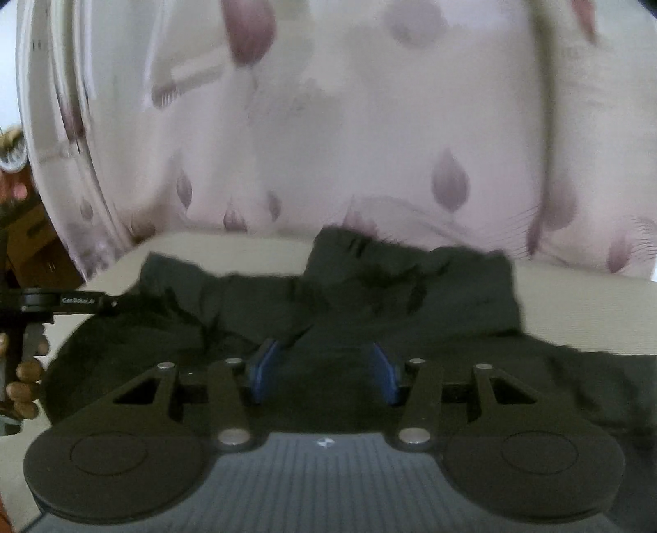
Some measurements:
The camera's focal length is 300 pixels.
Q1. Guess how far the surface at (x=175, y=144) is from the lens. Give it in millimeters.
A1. 529 mm.

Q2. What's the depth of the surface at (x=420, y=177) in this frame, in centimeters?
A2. 40.0 cm.

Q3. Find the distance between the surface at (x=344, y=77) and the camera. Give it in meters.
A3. 0.344 m.

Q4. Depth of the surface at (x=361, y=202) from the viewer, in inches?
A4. 17.9 in.

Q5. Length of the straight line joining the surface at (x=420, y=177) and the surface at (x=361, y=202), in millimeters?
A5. 98 mm.

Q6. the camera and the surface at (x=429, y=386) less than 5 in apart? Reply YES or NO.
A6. YES.

